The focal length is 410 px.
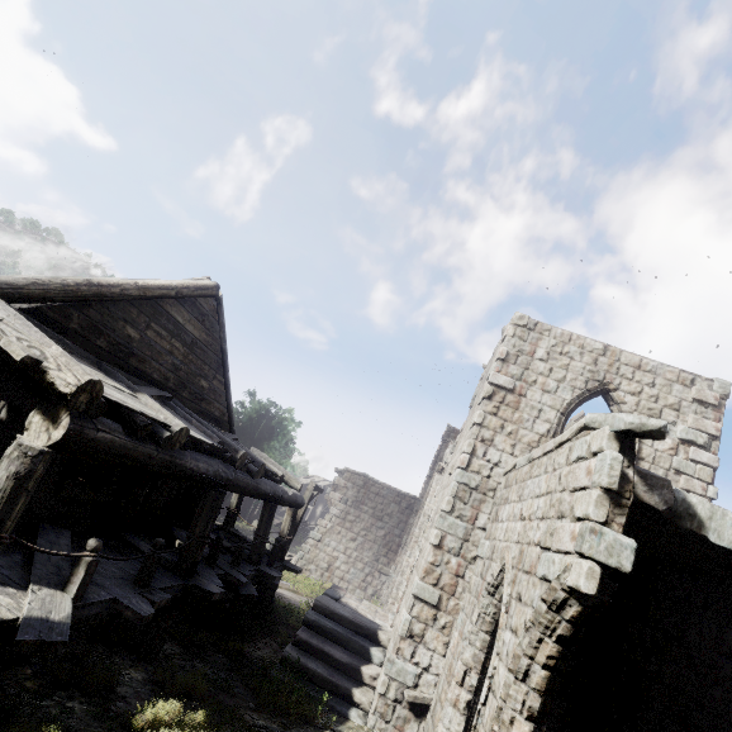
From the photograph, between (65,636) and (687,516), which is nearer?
(65,636)

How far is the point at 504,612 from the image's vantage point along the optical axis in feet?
20.5

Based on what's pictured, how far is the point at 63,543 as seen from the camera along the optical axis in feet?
22.2

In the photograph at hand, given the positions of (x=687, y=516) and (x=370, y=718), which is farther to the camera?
(x=370, y=718)

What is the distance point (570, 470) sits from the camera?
5.95 meters

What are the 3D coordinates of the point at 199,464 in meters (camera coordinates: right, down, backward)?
(-3.14, 1.88, -7.73)

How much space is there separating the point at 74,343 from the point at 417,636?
9.49 m

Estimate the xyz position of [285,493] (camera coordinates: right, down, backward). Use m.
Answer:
(-2.58, 4.15, -13.14)

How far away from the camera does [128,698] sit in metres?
5.93

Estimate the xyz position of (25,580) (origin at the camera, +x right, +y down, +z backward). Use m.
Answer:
(-4.57, 2.90, -5.53)

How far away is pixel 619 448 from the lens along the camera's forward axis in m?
5.04

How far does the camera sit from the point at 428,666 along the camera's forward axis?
907cm

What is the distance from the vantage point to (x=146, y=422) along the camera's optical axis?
6321mm

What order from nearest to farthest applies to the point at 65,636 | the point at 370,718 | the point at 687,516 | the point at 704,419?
the point at 65,636
the point at 687,516
the point at 370,718
the point at 704,419

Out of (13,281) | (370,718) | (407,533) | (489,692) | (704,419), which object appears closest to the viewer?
(489,692)

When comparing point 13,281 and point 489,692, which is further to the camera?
point 13,281

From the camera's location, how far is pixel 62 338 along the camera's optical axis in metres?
6.95

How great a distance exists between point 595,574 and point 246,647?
9213 mm

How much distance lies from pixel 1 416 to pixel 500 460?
409 inches

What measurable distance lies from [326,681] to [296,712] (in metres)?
2.33

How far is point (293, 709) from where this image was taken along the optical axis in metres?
7.09

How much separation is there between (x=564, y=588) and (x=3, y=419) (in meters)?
8.51

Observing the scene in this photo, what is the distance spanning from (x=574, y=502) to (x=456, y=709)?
4.92m
